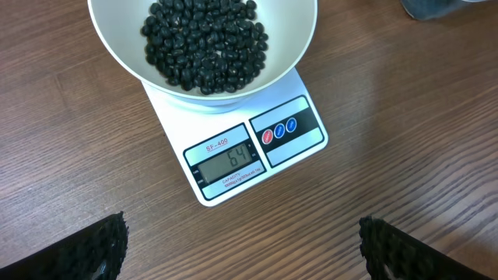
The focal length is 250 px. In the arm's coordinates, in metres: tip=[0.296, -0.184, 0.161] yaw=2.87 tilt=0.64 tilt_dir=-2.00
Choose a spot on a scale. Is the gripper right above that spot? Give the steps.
Scale: at (236, 145)
Where the gripper would land: (228, 201)
Offset right in the picture ≈ 0.005 m
Offset up in the picture ≈ 0.057 m
Picture right, in the arm's axes = (cos(yaw), sin(yaw)) = (cos(2.87), sin(2.87)) = (-0.963, 0.268)
Picture up, in the arm's axes = (-sin(yaw), cos(yaw)) = (-0.268, -0.963)
Move = offset right × picture right + offset up × picture up = 0.005 × (-0.963, 0.268) + 0.057 × (-0.268, -0.963) = (-0.020, -0.054) m
Target = tip + move = (0.296, -0.184) + (-0.020, -0.054) = (0.276, -0.238) m
Distance to move = √((-0.020)² + (-0.054)²) = 0.058 m
Lined up (within 0.02 m)? 0.058 ≥ 0.02, so no
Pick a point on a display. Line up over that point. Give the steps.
Display: at (230, 159)
Where the gripper would land: (228, 201)
Offset right in the picture ≈ 0.001 m
Offset up in the picture ≈ 0.043 m
Picture right, in the arm's axes = (cos(yaw), sin(yaw)) = (cos(2.87), sin(2.87)) = (-0.963, 0.268)
Picture up, in the arm's axes = (-sin(yaw), cos(yaw)) = (-0.268, -0.963)
Move = offset right × picture right + offset up × picture up = 0.001 × (-0.963, 0.268) + 0.043 × (-0.268, -0.963) = (-0.012, -0.041) m
Target = tip + move = (0.296, -0.184) + (-0.012, -0.041) = (0.284, -0.225) m
Distance to move = √((-0.012)² + (-0.041)²) = 0.043 m
Lined up before the move (within 0.02 m)? 0.043 ≥ 0.02, so no
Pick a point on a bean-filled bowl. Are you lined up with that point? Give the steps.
Bean-filled bowl: at (216, 57)
Where the gripper would land: (228, 201)
Offset right in the picture ≈ -0.017 m
Offset up in the picture ≈ 0.135 m
Picture right, in the arm's axes = (cos(yaw), sin(yaw)) = (cos(2.87), sin(2.87)) = (-0.963, 0.268)
Picture up, in the arm's axes = (-sin(yaw), cos(yaw)) = (-0.268, -0.963)
Move = offset right × picture right + offset up × picture up = -0.017 × (-0.963, 0.268) + 0.135 × (-0.268, -0.963) = (-0.020, -0.135) m
Target = tip + move = (0.296, -0.184) + (-0.020, -0.135) = (0.276, -0.319) m
Distance to move = √((-0.020)² + (-0.135)²) = 0.136 m
Lined up (within 0.02 m)? 0.136 ≥ 0.02, so no
